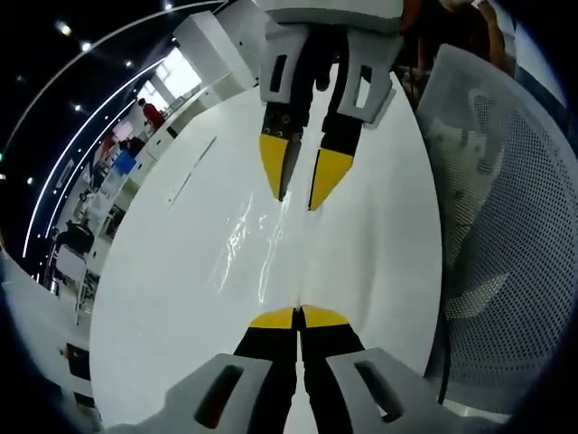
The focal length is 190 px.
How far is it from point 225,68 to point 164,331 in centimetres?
448.1

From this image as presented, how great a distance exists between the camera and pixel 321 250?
0.228 meters

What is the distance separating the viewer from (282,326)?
8.3cm

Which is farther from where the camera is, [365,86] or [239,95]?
[239,95]

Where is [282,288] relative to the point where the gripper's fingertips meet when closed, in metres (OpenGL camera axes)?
(-0.012, -0.033, -0.098)

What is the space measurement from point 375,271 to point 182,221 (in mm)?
410

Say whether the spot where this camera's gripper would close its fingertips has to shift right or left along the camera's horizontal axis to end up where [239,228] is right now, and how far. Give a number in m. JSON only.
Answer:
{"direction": "left", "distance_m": 0.086}

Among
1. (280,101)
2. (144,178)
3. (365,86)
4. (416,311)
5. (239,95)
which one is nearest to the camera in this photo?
(280,101)

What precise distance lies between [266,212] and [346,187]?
0.415 ft

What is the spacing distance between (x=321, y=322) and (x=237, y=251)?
0.219 m

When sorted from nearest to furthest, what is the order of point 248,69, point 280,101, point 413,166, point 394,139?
point 280,101 → point 413,166 → point 394,139 → point 248,69

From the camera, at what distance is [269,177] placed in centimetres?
14.1

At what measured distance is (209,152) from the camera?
1.779 feet

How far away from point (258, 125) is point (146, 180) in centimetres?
77.2

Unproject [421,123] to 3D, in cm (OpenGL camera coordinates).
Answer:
(24.1, 18.3, -26.9)

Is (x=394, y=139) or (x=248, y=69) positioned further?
(x=248, y=69)

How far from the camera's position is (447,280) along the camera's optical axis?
155 millimetres

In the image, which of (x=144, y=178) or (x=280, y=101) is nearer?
(x=280, y=101)

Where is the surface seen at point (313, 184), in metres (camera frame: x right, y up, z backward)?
(0.013, 0.024, -0.130)

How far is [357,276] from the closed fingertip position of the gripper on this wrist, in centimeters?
10.1

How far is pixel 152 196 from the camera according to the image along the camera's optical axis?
23.75 inches

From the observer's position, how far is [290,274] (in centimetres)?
22.8

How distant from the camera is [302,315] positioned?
3.88 inches

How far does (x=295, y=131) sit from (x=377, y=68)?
6.9 centimetres

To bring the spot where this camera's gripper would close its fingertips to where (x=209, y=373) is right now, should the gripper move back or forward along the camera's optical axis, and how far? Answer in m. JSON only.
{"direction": "back", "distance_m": 0.078}

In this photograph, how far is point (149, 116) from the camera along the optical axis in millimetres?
2442

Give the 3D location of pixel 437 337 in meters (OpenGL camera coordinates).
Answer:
(0.147, -0.121, -0.126)
